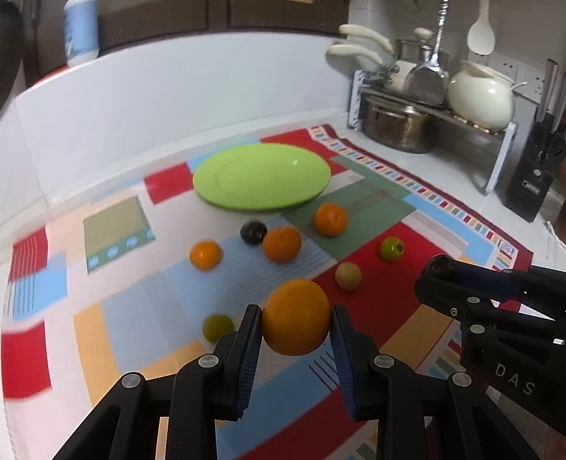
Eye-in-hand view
Distance of the spot at (x=441, y=282) from the lens? In centimeters, please. A rough figure will do. Spell it out.
Answer: Fourteen centimetres
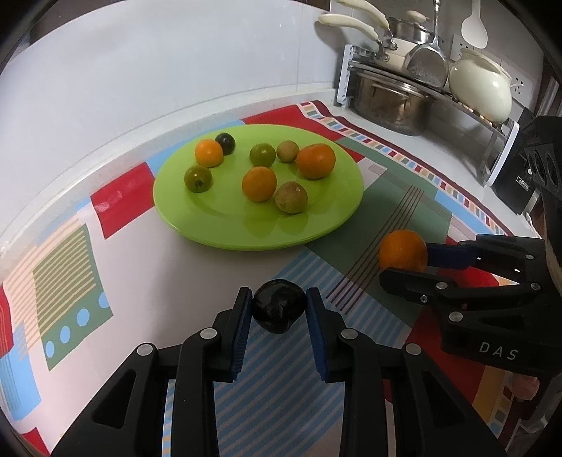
Distance of the spot at (x=381, y=313) from the lens? In centimeters, please. A rough figure will do. Spell it out.
Answer: Fourteen centimetres
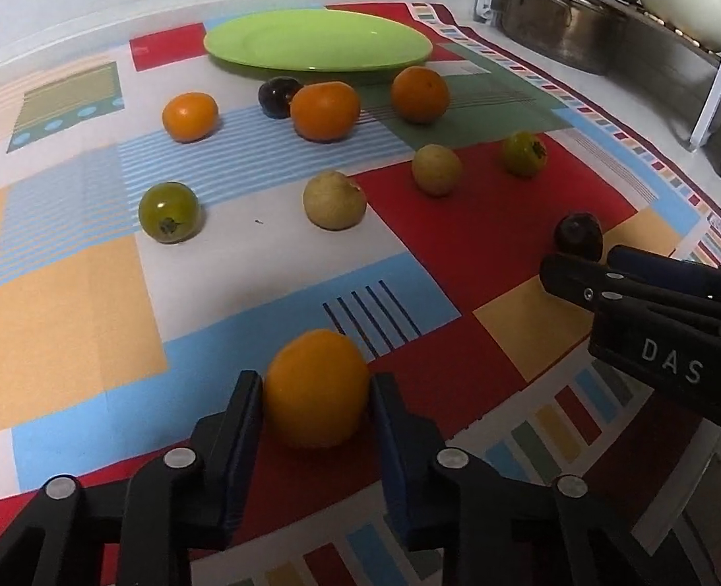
Distance of the spot at (x=133, y=373) from the lens? In centimeters, please. A rough figure will do. Spell it out.
Answer: Thirteen centimetres
